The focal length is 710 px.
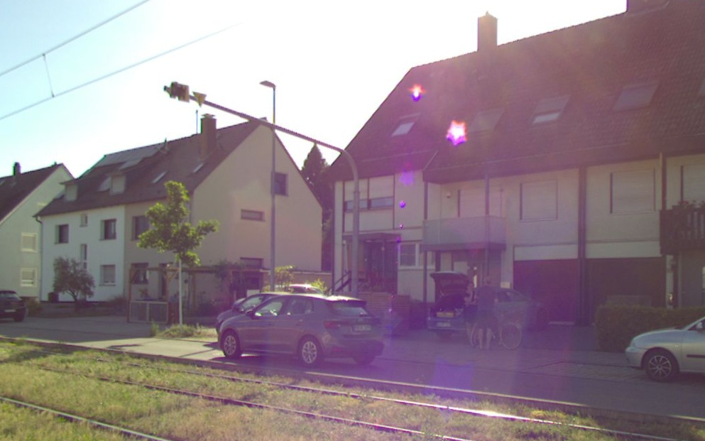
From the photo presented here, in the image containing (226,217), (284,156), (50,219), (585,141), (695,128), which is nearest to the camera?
(695,128)

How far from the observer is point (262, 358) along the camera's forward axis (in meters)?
14.7

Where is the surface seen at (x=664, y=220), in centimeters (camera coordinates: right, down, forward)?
(924, 0, 2055)

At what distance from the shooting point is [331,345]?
13533 millimetres

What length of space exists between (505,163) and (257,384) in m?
15.1

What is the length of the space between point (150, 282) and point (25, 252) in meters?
22.7

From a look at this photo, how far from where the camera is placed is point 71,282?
39668 mm

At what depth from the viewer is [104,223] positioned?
45.8 metres

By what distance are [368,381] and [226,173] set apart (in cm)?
3007

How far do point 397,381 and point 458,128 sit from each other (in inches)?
710

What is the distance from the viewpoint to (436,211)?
27.9 metres

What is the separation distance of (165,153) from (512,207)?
28561 mm

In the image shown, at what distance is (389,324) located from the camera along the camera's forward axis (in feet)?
43.7

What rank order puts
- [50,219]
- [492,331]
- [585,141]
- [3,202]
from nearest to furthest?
[492,331]
[585,141]
[50,219]
[3,202]

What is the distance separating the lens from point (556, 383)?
12550mm

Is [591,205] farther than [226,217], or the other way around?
[226,217]

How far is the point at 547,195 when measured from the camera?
2467cm

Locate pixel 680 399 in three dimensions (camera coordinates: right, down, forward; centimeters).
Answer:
(505, 267, 1052)

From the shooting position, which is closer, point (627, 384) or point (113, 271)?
point (627, 384)

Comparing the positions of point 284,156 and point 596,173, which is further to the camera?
point 284,156

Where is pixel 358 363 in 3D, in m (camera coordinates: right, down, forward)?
(0.12, 2.57, 12.94)

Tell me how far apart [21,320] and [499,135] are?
24.2m

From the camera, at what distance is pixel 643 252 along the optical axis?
2199cm
